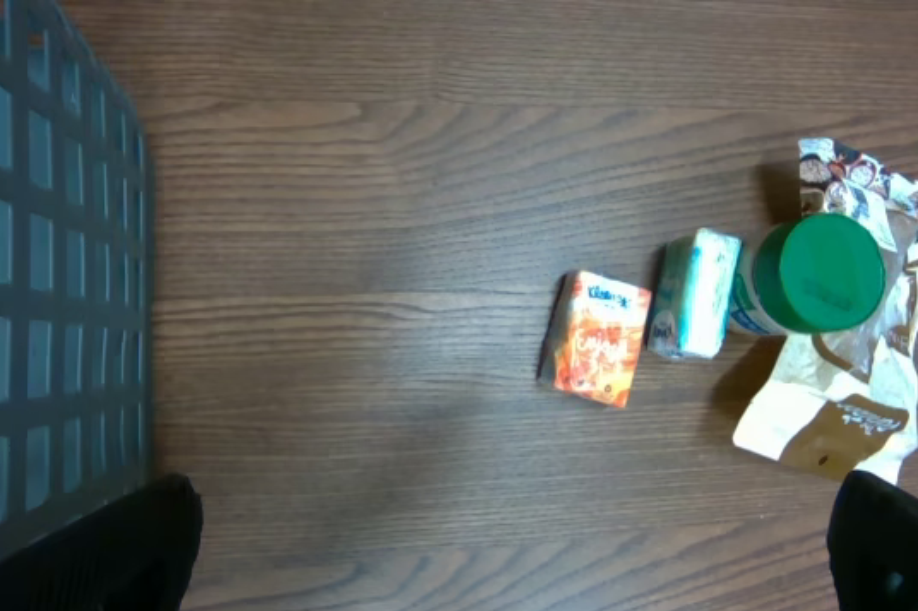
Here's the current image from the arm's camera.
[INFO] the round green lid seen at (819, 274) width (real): 3 inches
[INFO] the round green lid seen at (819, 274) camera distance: 12 inches
